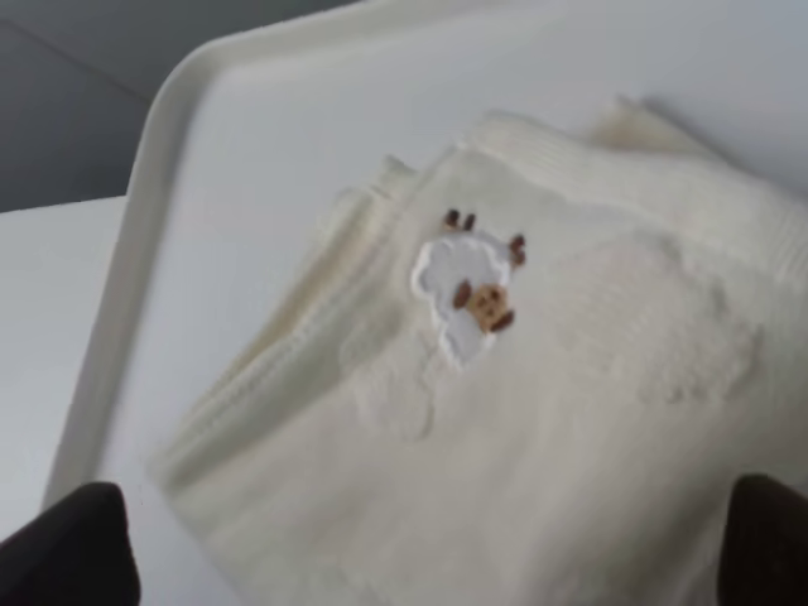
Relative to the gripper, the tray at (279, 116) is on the left.
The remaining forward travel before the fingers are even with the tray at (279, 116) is 20.6 centimetres.
